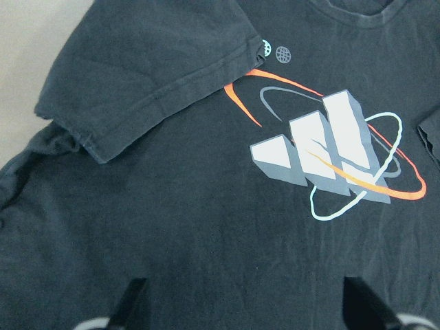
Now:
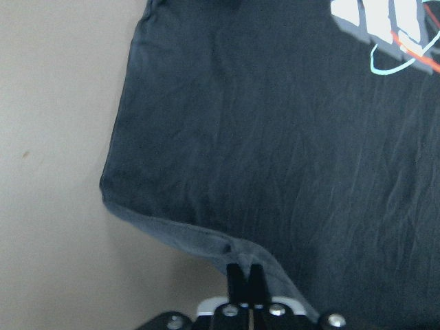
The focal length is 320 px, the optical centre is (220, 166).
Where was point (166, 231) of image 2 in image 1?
out of view
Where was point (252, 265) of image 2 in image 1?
out of view
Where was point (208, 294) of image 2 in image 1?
out of view
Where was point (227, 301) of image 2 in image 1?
on the gripper
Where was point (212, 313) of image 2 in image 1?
on the gripper
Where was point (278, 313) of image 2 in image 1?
out of view
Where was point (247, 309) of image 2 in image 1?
on the gripper
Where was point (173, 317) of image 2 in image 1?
on the gripper
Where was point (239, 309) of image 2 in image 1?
on the gripper
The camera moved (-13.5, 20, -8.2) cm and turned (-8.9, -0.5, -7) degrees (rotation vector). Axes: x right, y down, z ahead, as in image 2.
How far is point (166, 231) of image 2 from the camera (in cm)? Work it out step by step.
In image 1: out of view, so can't triangulate
Depth ~ 19.5 cm
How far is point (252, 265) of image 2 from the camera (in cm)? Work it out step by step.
In image 1: out of view, so can't triangulate
Depth ~ 14.5 cm
